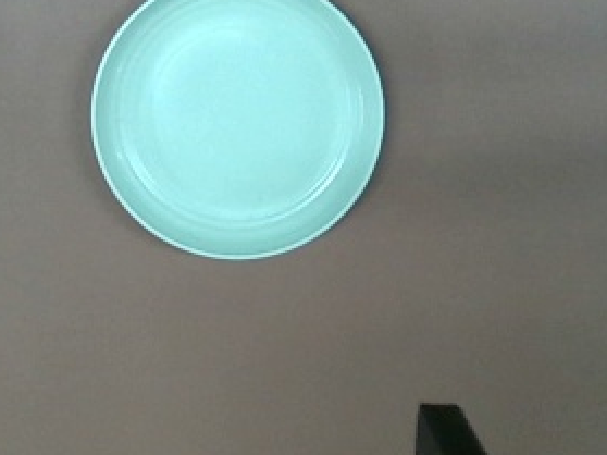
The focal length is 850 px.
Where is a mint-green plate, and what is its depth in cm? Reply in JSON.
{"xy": [238, 112], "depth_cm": 59.1}
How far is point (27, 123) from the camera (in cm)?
59.9
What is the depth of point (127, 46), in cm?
57.4
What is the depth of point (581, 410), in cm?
63.4
